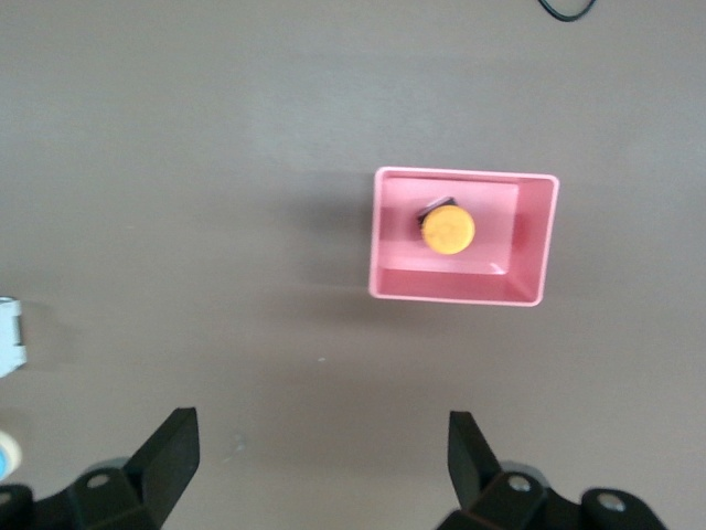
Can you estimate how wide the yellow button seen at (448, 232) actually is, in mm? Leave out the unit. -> 41
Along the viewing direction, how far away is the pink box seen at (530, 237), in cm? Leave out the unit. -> 38.0
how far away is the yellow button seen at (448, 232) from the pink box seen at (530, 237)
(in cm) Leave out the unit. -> 9.2
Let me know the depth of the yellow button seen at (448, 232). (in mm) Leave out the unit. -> 339
